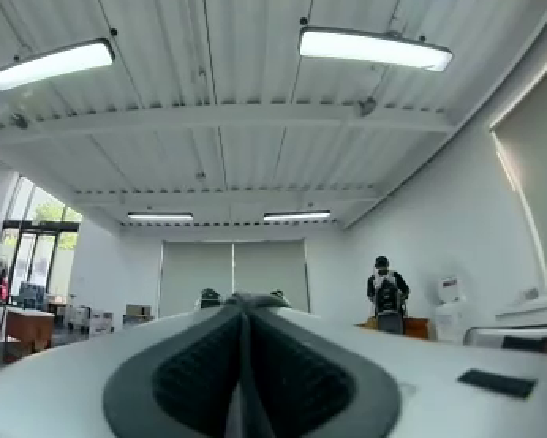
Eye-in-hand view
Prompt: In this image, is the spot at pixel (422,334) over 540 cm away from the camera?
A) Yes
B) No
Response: B)

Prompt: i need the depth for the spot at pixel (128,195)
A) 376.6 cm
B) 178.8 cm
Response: A)

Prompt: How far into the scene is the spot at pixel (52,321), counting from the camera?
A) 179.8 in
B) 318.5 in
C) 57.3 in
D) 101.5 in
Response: D)

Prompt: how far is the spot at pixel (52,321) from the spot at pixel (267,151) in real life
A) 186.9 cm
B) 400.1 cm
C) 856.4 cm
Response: B)

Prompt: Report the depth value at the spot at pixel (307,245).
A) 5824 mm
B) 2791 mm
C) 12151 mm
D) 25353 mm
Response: A)

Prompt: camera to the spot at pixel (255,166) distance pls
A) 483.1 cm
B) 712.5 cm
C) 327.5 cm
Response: C)

